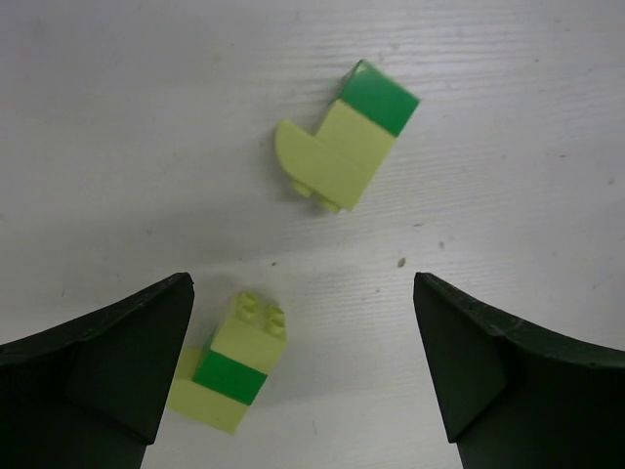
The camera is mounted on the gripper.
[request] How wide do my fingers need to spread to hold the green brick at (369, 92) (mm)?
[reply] 19 mm
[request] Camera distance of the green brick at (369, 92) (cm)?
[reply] 16.2 cm
